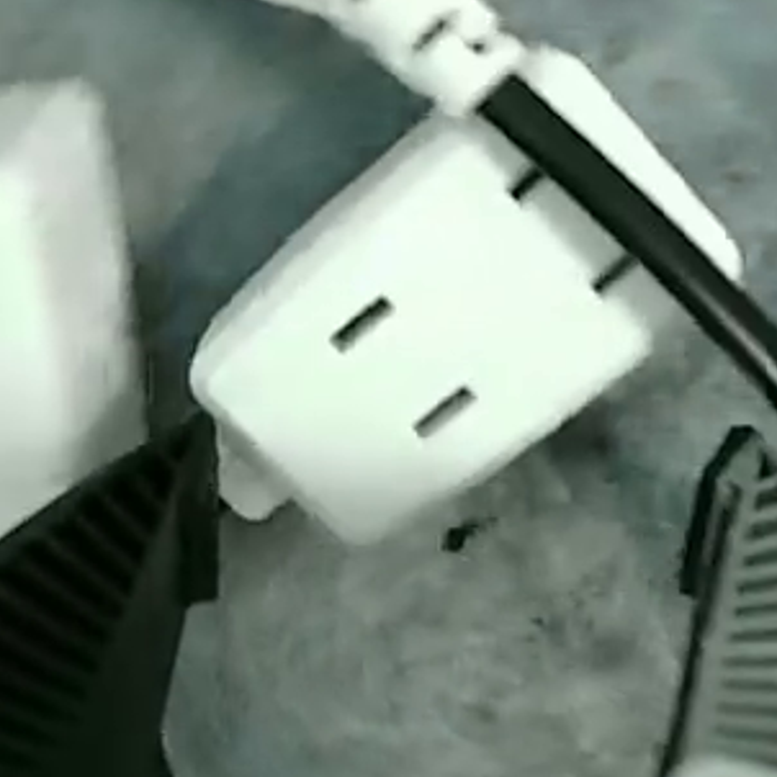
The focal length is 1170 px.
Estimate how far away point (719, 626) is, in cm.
9.1
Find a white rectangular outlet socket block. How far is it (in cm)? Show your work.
Position in the image: (454, 307)
Edges: (301, 232), (503, 461)
Size in the image = √((503 − 301)² + (461 − 232)²) = 305 px
True size ≈ 3.0 cm
Depth = focal length × true size ÷ size in the image = 1170 × 3.0 ÷ 305 = 11.5 cm
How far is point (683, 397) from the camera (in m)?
0.13
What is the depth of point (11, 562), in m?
0.10
